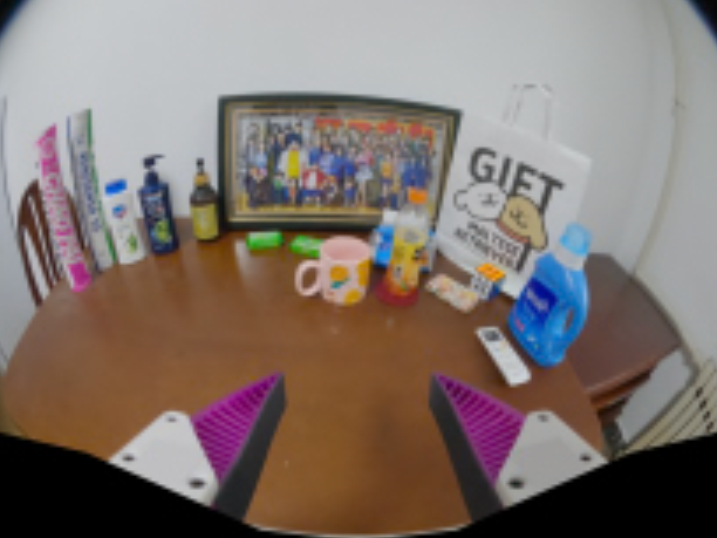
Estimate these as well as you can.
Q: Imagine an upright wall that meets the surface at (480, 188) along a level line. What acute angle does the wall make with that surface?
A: 4 deg.
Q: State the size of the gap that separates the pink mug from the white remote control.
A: 223 mm.
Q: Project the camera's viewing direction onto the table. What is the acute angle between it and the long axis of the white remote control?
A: 13 deg.
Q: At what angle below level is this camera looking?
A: 35 deg.
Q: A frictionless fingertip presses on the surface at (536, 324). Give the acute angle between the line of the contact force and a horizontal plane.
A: 2 deg.
